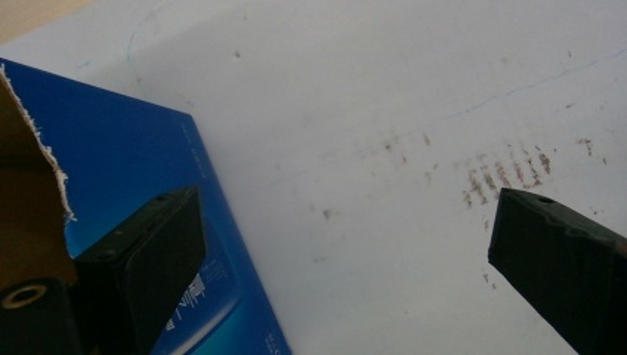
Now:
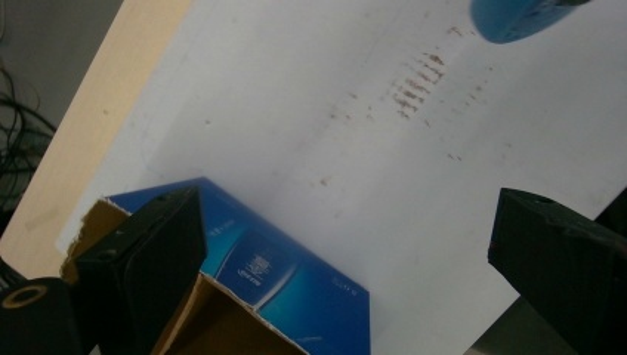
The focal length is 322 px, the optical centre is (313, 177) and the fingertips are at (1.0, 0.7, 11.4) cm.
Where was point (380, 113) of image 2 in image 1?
[444, 180]
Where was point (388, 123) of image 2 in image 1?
[444, 197]
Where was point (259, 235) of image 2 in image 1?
[212, 231]
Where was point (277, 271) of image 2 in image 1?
[213, 305]
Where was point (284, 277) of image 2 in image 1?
[218, 316]
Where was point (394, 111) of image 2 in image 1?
[459, 188]
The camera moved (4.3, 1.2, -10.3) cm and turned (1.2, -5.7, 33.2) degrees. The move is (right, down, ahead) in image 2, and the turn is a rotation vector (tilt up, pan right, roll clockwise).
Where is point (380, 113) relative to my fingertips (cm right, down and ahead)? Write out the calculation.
Match in image 1: (444, 180)
Lens distortion: small
Without the rotation = (444, 180) rotated by (-1.2, 5.7, -33.2) degrees = (462, 102)
Disparity in x = 462 − 380 = 82 px
Pixels from centre = 462 − 313 = 149 px
Depth = (focal length × move right − pixels from centre × move ahead) / disparity = (322 × 4.3 − 149 × (-10.3)) / 82 = (1384.6 − (-1534.7)) / 82 = 2919.3 / 82 = 35.6 cm
Right of the camera = (x − centre x) × depth / focal length = (380 − 313) × 35.6 / 322 = 7.4 cm
Down from the camera = (y − centre y) × depth / focal length = (113 − 177) × 35.6 / 322 = -7.1 cm
Offset = (right, down, depth) − fingertips = (7.4, -7.1, 35.6) − (1.0, 0.7, 11.4) = (6.4, -7.8, 24.2) cm
Would the fingertips close on that exact spot? no
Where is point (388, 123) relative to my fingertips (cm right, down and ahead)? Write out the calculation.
Match in image 1: (444, 197)
Lens distortion: small
Without the rotation = (444, 197) rotated by (-1.2, 5.7, -33.2) degrees = (472, 117)
Disparity in x = 472 − 388 = 84 px
Pixels from centre = 472 − 313 = 159 px
Depth = (focal length × move right − pixels from centre × move ahead) / disparity = (322 × 4.3 − 159 × (-10.3)) / 84 = (1384.6 − (-1637.7)) / 84 = 3022.3 / 84 = 36.0 cm
Right of the camera = (x − centre x) × depth / focal length = (388 − 313) × 36.0 / 322 = 8.4 cm
Down from the camera = (y − centre y) × depth / focal length = (123 − 177) × 36.0 / 322 = -6.0 cm
Offset = (right, down, depth) − fingertips = (8.4, -6.0, 36.0) − (1.0, 0.7, 11.4) = (7.4, -6.7, 24.6) cm
Would the fingertips close on that exact spot? no
